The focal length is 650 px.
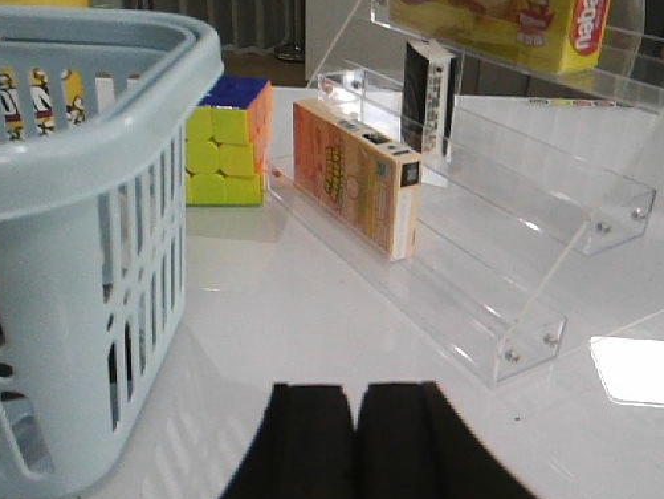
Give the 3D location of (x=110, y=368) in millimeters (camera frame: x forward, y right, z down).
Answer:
(309, -104, 56)

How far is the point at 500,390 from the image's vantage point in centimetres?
37.7

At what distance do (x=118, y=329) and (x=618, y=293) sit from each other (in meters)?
0.351

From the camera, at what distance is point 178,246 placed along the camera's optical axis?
1.249ft

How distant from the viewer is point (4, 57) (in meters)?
0.377

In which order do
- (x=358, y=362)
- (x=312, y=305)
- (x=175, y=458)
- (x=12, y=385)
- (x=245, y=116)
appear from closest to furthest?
1. (x=12, y=385)
2. (x=175, y=458)
3. (x=358, y=362)
4. (x=312, y=305)
5. (x=245, y=116)

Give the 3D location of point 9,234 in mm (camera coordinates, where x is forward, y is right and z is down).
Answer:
(210, -102, -5)

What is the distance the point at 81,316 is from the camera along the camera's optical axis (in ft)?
0.823

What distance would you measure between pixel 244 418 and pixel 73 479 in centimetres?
9.2

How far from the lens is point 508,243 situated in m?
0.530

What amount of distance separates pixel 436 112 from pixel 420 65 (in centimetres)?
3.4

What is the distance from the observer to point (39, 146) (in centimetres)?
19.7

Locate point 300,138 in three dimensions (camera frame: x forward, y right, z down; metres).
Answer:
(0.568, -0.028, -0.096)

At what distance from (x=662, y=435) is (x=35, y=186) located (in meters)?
0.328

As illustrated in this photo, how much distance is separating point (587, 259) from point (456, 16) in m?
0.213

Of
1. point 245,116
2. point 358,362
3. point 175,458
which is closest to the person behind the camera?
point 175,458

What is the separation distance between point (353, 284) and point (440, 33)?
0.211 meters

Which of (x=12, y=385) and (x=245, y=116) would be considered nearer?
(x=12, y=385)

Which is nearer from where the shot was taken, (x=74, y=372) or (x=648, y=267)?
(x=74, y=372)

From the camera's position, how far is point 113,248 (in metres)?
0.261

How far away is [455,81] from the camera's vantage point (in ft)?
1.540

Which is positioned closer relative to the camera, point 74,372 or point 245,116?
point 74,372

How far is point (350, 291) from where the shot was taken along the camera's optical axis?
1.530 feet
